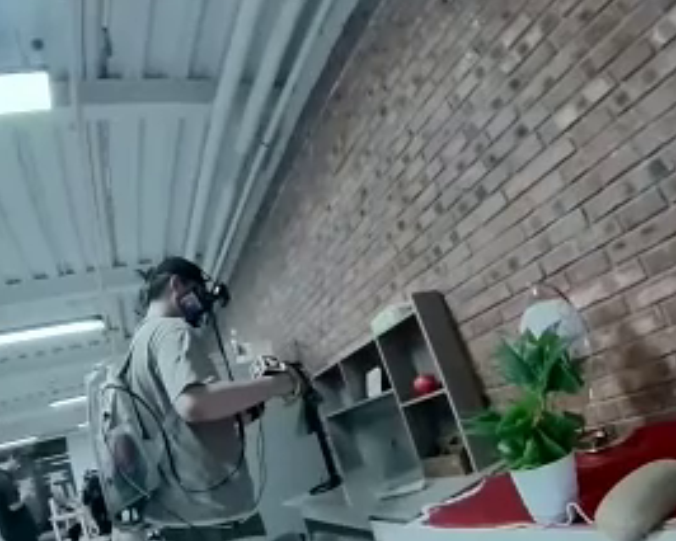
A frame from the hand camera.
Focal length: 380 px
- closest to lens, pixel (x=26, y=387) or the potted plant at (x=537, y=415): The potted plant at (x=537, y=415)
